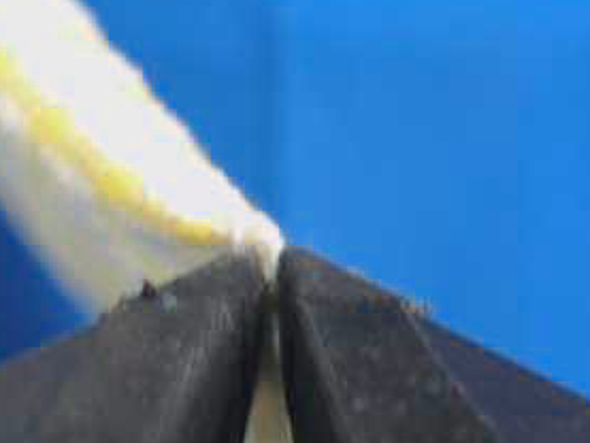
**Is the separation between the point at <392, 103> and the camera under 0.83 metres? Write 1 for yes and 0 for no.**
1

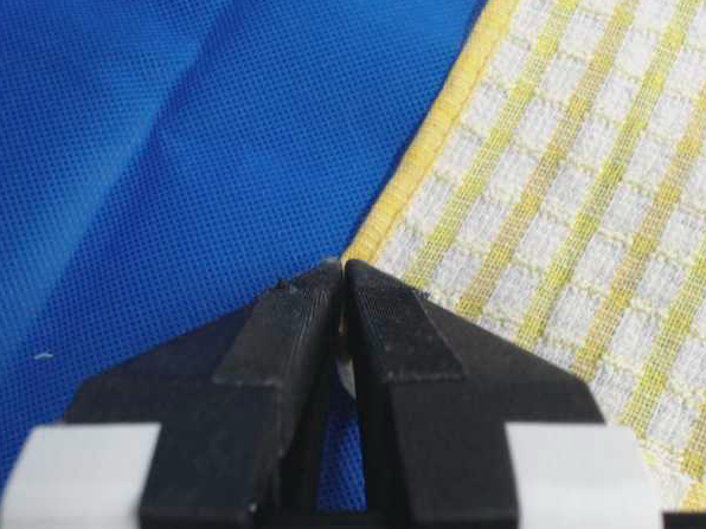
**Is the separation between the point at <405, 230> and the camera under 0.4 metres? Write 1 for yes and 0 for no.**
1

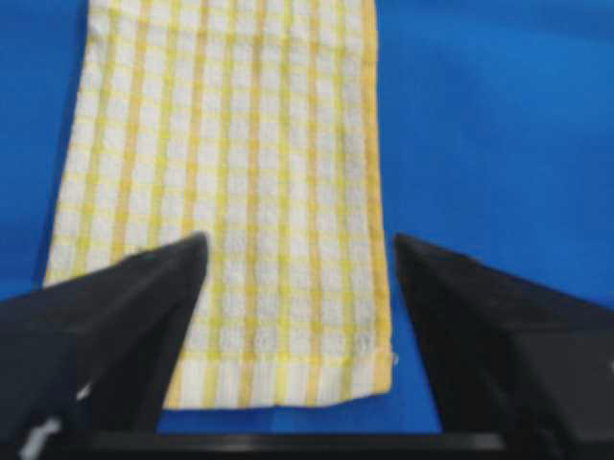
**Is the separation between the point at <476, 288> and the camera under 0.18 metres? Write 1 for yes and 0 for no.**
1

